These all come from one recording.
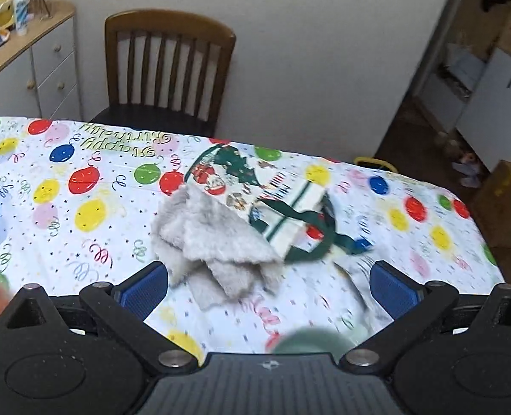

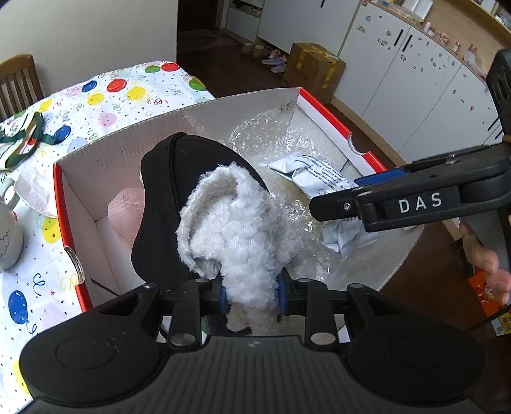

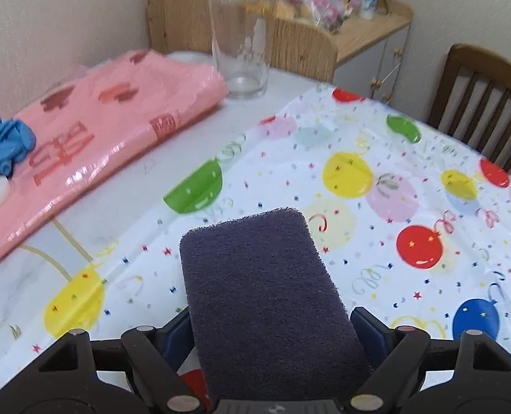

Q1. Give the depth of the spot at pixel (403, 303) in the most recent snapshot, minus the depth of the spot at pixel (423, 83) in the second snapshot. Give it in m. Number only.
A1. -0.911

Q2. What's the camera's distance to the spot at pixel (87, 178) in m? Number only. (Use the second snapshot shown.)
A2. 0.187

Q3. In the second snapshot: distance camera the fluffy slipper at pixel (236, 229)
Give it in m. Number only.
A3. 0.117

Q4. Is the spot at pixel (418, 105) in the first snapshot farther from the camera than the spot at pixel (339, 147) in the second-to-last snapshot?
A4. Yep

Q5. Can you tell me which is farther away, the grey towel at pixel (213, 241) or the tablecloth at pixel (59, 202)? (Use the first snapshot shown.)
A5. tablecloth

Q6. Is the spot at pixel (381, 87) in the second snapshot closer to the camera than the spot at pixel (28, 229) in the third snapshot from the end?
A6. Nope

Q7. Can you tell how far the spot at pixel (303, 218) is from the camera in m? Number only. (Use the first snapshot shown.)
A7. 0.392

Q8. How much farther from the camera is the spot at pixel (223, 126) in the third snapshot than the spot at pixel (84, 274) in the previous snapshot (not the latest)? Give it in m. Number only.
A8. 0.161

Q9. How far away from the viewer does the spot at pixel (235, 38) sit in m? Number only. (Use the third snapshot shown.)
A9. 0.304

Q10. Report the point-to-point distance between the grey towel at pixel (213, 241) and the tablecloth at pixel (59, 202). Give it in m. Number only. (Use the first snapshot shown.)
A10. 0.219

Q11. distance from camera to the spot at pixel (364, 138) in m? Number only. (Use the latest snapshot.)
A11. 0.282

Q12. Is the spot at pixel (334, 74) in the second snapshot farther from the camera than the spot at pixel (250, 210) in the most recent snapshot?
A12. Yep

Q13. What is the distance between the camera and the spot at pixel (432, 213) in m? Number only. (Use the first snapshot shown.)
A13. 0.485

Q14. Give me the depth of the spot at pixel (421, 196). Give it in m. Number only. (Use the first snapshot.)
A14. 0.508

